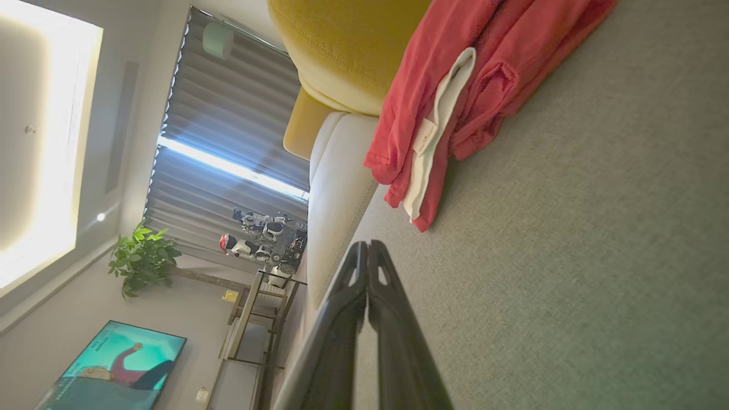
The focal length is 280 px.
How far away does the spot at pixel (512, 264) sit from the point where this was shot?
0.17 metres
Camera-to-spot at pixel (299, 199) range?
3.97 metres
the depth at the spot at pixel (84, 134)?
2.43 metres
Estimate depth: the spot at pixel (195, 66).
3.16 metres
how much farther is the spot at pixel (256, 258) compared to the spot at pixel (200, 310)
0.70 metres
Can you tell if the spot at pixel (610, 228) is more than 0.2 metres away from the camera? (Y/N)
N
